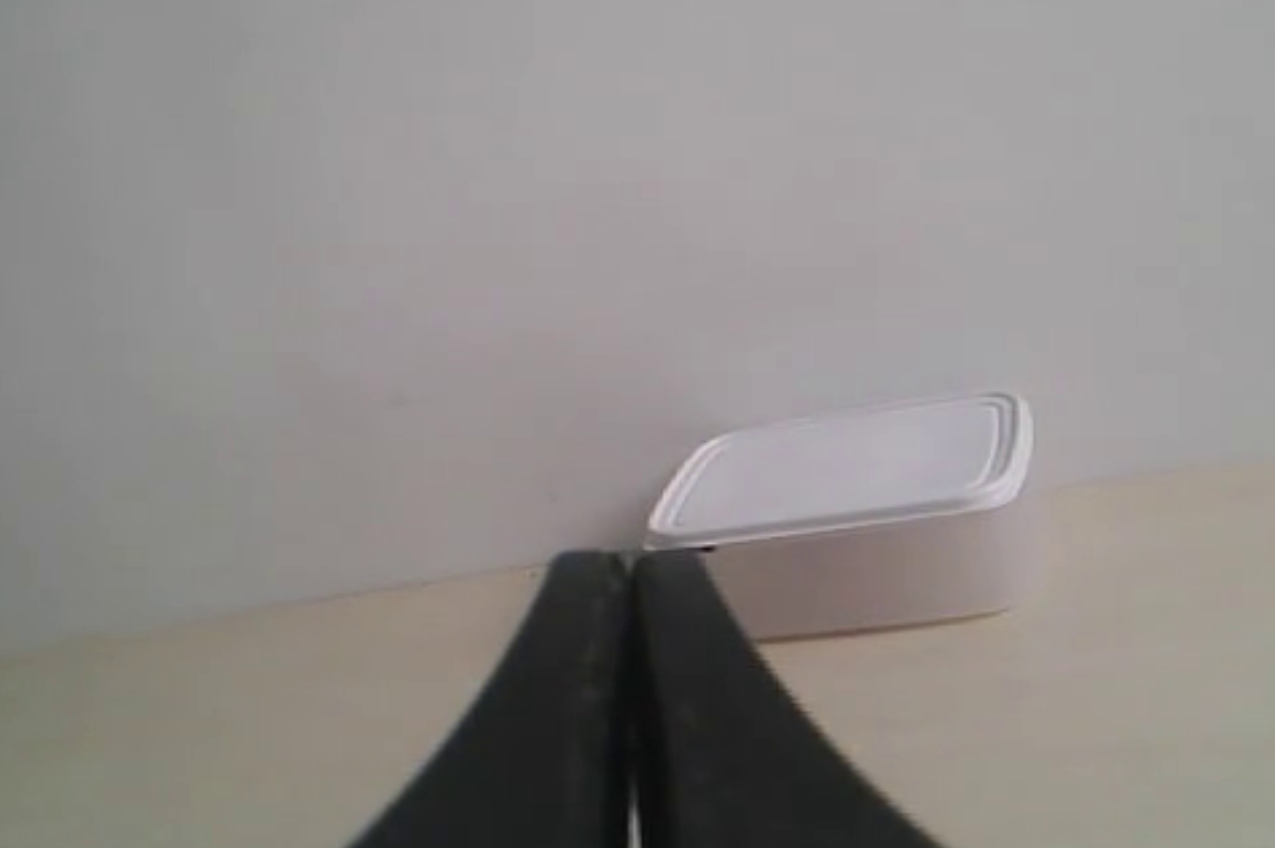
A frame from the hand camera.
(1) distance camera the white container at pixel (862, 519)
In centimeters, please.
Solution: The depth is 62.7 centimeters.
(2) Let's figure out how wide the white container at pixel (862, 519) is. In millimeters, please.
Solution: About 186 millimeters across.
